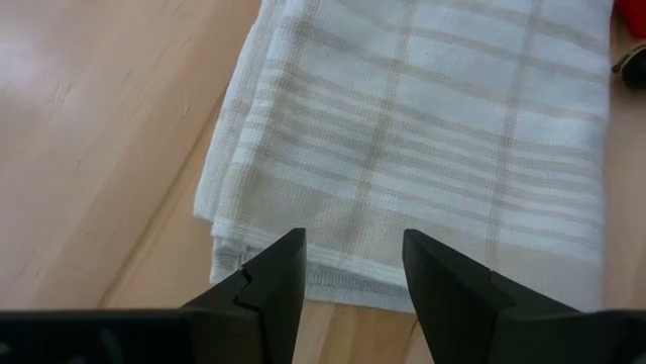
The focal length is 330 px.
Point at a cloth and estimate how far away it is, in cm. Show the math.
Pixel: (424, 142)
Opposite edges: (207, 155), (601, 155)
Size in the image = 601 - 207 = 394 px
True size ≈ 18.5 cm
Distance from the camera = focal length × true size / size in the image = 330 × 18.5 / 394 = 15.5 cm
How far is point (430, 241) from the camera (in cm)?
9.4
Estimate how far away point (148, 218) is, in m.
0.166
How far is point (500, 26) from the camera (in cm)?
16.3
